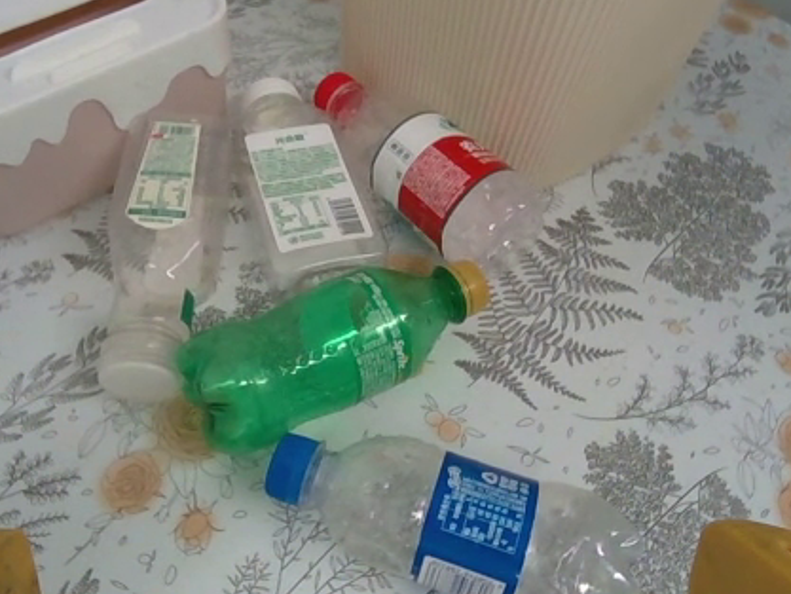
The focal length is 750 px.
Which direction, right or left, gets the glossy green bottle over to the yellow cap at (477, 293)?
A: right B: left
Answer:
A
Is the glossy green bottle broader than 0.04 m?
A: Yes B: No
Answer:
A
